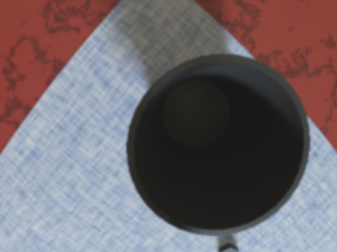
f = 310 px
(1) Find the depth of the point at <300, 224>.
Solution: About 23.8 cm
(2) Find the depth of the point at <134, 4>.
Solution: About 20.1 cm
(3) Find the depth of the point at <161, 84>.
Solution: About 11.4 cm
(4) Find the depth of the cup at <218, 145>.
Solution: About 20.8 cm
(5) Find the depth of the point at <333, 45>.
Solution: About 21.0 cm
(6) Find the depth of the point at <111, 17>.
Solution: About 20.2 cm
